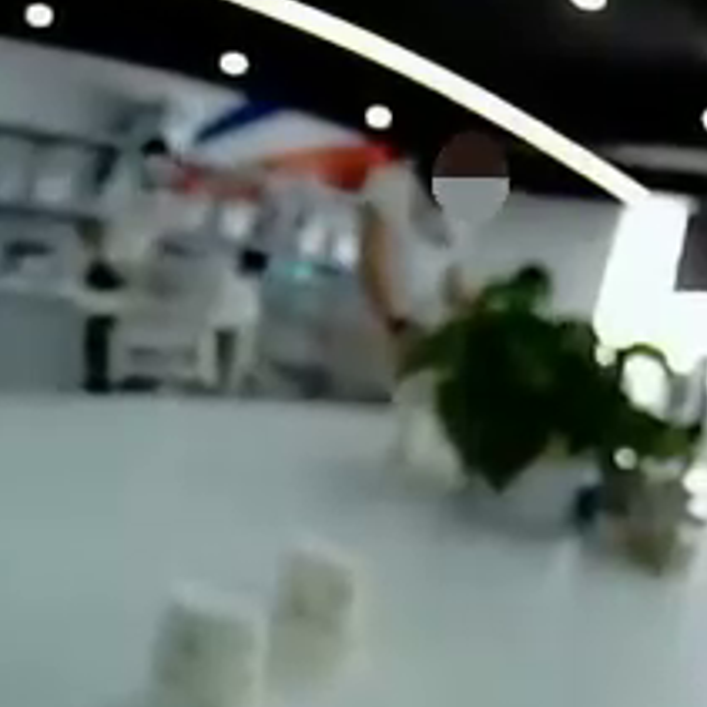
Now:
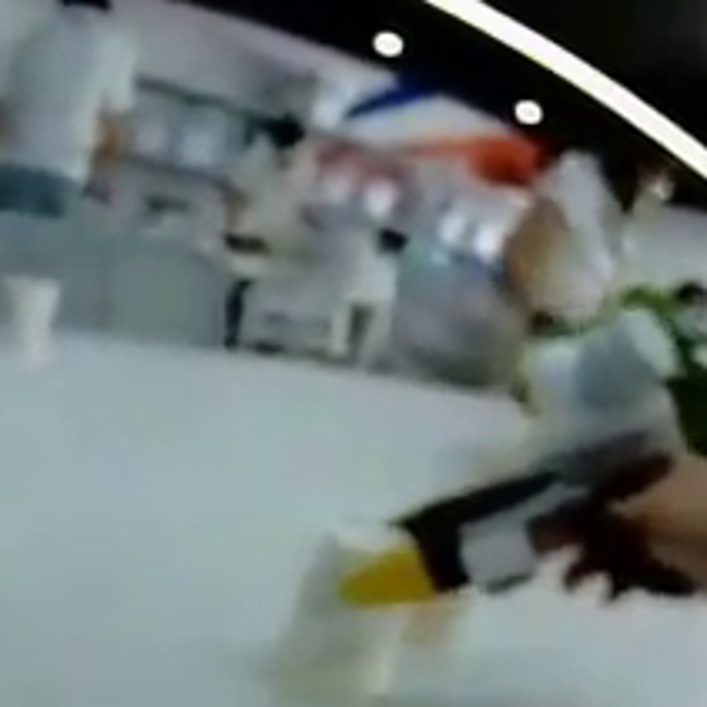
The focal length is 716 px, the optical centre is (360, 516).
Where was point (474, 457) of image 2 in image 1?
[351, 473]
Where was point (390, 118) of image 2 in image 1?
[240, 138]
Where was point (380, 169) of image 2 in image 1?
[235, 189]
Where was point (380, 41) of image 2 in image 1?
[226, 62]
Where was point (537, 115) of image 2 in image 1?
[388, 119]
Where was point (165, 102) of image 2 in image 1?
[18, 145]
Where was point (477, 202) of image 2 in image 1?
[334, 212]
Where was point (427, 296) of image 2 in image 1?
[291, 312]
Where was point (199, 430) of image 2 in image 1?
[64, 483]
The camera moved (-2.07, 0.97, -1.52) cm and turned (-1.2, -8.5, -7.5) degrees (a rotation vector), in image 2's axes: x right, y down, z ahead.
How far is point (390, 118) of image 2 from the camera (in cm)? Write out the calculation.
In image 1: (240, 138)
Lens distortion: too large to triangulate
Estimated depth ~ 494.5 cm
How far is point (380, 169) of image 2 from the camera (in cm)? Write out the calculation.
In image 1: (235, 189)
Lens distortion: too large to triangulate
Estimated depth ~ 502.4 cm
